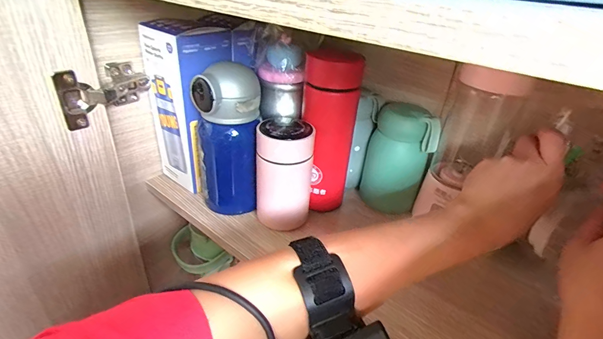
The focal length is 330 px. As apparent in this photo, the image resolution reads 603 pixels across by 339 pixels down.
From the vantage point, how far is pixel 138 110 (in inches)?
16.69

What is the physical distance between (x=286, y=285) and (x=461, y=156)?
0.274m

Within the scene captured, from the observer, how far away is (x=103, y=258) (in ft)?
1.434

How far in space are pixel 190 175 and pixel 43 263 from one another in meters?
0.192

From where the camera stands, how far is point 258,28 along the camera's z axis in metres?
0.412

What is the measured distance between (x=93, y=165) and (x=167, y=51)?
160 millimetres

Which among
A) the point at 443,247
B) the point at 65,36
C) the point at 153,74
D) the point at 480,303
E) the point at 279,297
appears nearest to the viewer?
the point at 279,297

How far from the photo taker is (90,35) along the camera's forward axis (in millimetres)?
348

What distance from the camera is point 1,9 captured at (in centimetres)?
27.5

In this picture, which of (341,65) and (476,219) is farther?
(341,65)

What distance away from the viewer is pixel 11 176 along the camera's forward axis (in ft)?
1.087

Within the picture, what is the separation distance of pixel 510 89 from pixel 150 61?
39.3 cm

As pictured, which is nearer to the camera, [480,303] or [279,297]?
[279,297]

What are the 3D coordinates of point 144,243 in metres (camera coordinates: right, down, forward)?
(-0.244, 0.114, 0.518)

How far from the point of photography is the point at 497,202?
288 mm

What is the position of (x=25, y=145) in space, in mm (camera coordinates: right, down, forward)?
(-273, -24, 330)

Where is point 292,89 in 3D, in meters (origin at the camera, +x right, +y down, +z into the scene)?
(-0.011, -0.097, 0.401)

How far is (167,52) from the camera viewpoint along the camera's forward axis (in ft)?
1.190

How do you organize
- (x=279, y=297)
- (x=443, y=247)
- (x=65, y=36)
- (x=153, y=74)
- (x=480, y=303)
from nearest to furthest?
1. (x=279, y=297)
2. (x=443, y=247)
3. (x=65, y=36)
4. (x=480, y=303)
5. (x=153, y=74)

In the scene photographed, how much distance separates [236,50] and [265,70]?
1.75 inches

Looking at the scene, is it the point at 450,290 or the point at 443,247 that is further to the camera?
the point at 450,290

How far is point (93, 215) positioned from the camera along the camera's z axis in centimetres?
41.2

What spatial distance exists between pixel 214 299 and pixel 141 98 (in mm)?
303
